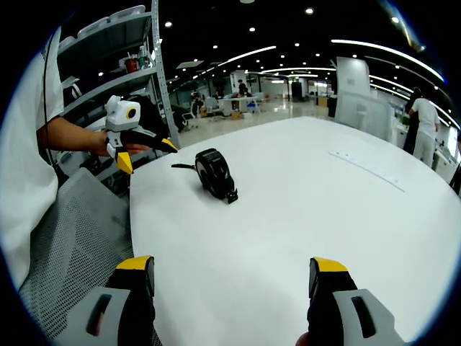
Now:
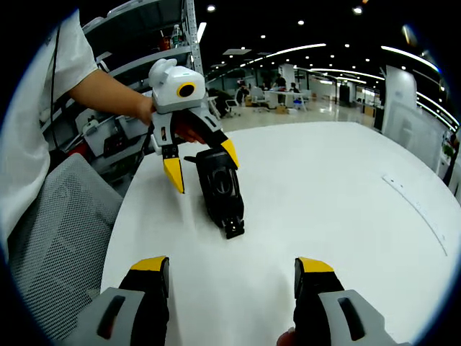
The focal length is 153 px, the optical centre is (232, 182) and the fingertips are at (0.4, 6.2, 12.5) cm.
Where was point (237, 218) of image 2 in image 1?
[232, 190]
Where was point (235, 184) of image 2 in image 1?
[227, 168]
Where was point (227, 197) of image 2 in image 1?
[224, 178]
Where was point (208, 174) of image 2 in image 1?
[210, 162]
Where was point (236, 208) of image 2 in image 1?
[230, 184]
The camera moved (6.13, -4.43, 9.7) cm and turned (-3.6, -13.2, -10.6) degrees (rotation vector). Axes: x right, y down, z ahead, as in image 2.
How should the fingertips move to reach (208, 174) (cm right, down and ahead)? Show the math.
Match in image 1: (210, 162)
Lens distortion: small
Without the rotation = (210, 162) rotated by (3.6, 13.2, 10.6) degrees = (250, 152)
Parallax in x = 250 - 208 = 42 px
Pixels from centre = 250 - 232 = 18 px
Depth = (focal length * move right - pixels from centre * move ahead) / parallax = (153 * 6.13 - 18 * 9.7) / 42 = (937.89 - 174.6) / 42 = 763.29 / 42 = 18.2 cm
Right of the camera = (x - centre x) * depth / focal length = (208 - 232) * 18.2 / 153 = -2.9 cm
Down from the camera = (y - centre y) * depth / focal length = (174 - 182) * 18.2 / 153 = -1.0 cm
Offset = (right, down, depth) - fingertips = (-2.9, -1.0, 18.2) - (0.4, 6.2, 12.5) = (-3.3, -7.2, 5.7) cm
Would closing now pinch that exact spot? no
